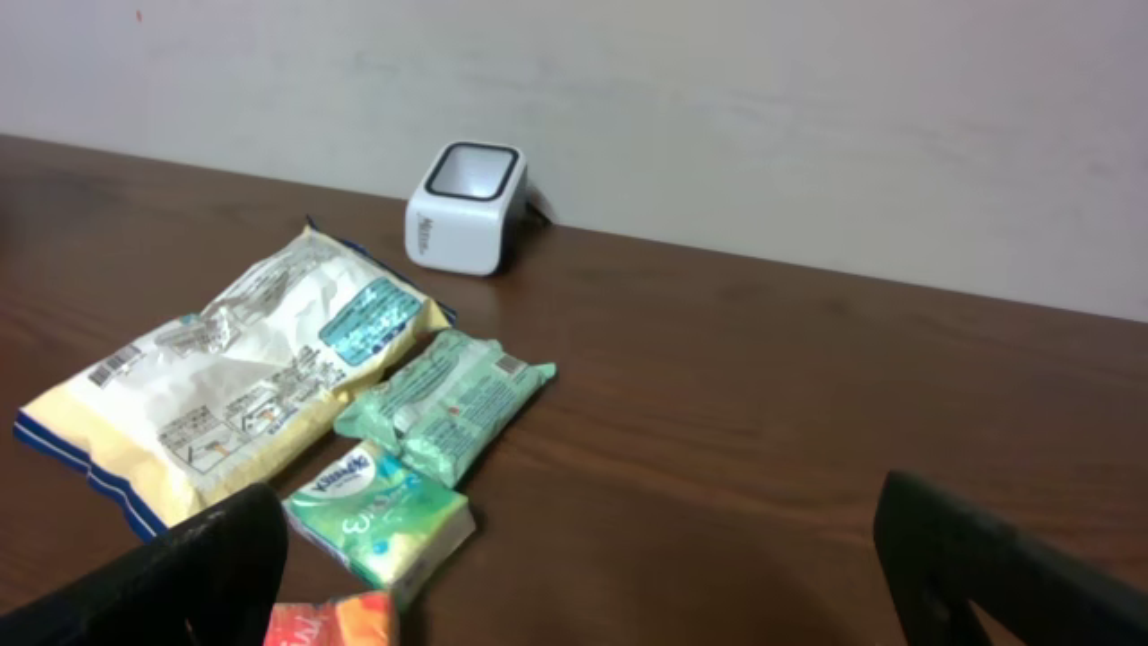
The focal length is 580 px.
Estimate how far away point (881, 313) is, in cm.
50.2
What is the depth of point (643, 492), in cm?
31.3
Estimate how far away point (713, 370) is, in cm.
41.5
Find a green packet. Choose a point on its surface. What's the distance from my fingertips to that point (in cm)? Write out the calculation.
Where the fingertips would meet: pixel (567, 534), depth ~ 9.5 cm
Green packet: pixel (433, 413), depth ~ 31.6 cm
Ahead = object depth - fingertip depth = 31.6 - 9.5 = 22.1 cm
Right of the fingertips ~ -7.3 cm
Down from the fingertips ~ 1.6 cm
Distance = sqrt(ahead**2 + right**2 + down**2) = sqrt(22.1**2 + (-7.3)**2 + 1.6**2) = 23.3 cm
